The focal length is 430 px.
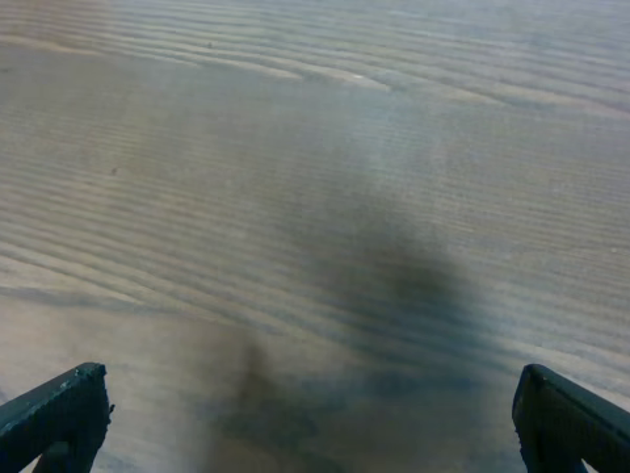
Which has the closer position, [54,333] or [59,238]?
[54,333]

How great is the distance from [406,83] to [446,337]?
0.581ft

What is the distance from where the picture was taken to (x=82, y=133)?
0.27 metres

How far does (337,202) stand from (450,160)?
7.3cm

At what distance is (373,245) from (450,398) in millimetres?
81

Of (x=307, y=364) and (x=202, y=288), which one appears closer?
(x=307, y=364)

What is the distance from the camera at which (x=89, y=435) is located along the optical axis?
8.9 cm

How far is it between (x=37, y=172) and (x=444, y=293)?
0.813 feet

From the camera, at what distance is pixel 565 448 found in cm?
7.8

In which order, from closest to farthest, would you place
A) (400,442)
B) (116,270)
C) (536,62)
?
(400,442), (116,270), (536,62)

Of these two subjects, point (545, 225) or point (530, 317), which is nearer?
point (530, 317)

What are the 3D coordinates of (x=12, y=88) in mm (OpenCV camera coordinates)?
(-220, -107, 301)

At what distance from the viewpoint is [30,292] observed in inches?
8.39

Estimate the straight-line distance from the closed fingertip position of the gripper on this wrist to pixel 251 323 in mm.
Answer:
110

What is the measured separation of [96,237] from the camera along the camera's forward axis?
23.0 centimetres

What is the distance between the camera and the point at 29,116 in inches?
11.22

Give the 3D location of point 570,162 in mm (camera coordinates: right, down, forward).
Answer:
(148, -43, 249)

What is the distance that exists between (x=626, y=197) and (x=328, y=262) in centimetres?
16.8

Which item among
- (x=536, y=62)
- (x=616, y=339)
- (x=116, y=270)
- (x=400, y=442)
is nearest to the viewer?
(x=400, y=442)

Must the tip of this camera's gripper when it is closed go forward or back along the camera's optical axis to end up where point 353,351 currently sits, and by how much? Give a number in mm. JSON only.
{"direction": "forward", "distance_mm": 99}

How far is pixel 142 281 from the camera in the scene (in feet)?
0.70

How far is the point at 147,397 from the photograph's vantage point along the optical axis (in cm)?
18.5

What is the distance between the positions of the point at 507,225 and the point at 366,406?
12.1 centimetres

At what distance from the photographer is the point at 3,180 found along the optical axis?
25.4 cm

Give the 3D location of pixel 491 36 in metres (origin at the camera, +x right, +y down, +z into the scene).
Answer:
(0.130, -0.148, 0.316)

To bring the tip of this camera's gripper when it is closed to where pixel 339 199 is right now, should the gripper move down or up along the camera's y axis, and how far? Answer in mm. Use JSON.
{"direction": "up", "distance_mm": 55}

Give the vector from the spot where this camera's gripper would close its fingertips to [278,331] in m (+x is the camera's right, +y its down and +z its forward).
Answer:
(-0.014, 0.011, 0.105)
